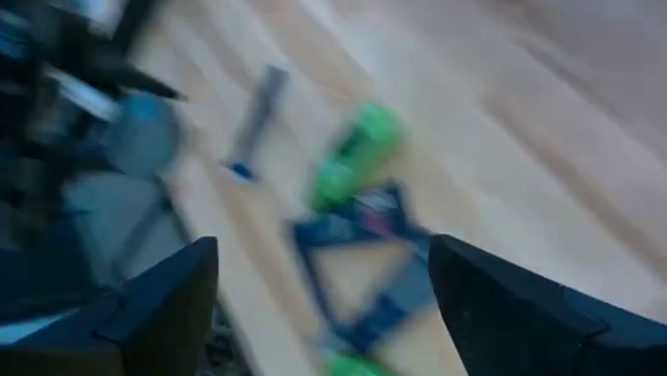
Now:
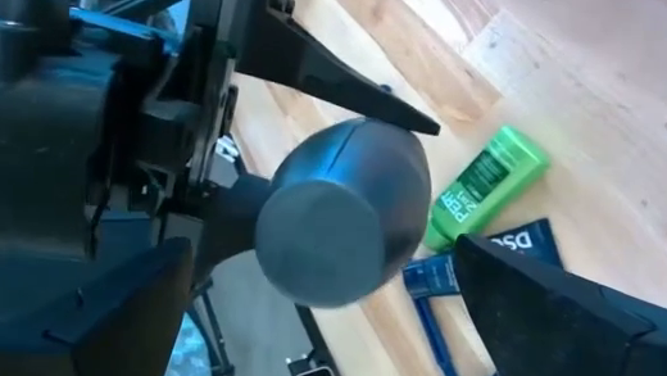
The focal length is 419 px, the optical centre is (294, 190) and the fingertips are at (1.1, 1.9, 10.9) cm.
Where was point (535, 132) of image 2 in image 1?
[392, 111]
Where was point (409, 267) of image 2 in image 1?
[298, 225]
